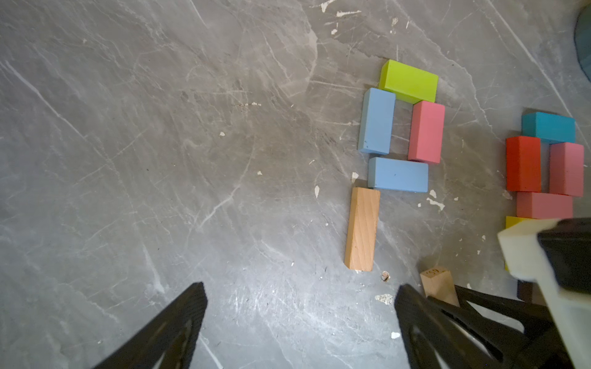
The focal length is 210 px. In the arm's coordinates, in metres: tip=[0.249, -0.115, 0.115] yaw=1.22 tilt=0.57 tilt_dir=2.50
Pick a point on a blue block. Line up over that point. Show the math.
Blue block: at (397, 174)
Where the gripper would land: (277, 242)
Offset right in the image ≈ 0.122 m
Offset up in the image ≈ 0.063 m
Image right, in the arm's axes = (cos(yaw), sin(yaw)) = (cos(1.22), sin(1.22)) = (0.344, 0.939)
Image up, in the arm's axes = (-sin(yaw), cos(yaw)) = (-0.939, 0.344)
Move = offset right × image right + offset up × image up = 0.122 × (0.344, 0.939) + 0.063 × (-0.939, 0.344) = (-0.017, 0.136) m
Goal = tip + move = (0.249, -0.115) + (-0.017, 0.136) = (0.232, 0.021) m
Distance to move = √((-0.017)² + 0.136²) = 0.137 m
Lined up before the move (within 0.02 m)? 0.137 ≥ 0.02, so no
